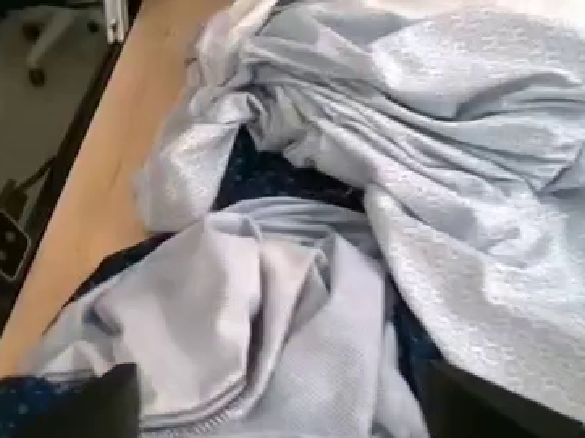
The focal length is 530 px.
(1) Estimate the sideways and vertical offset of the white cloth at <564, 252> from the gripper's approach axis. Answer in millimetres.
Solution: right by 174 mm, down by 27 mm
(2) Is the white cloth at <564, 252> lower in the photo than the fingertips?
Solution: no
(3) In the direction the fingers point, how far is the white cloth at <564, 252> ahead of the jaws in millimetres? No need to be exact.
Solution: about 187 mm
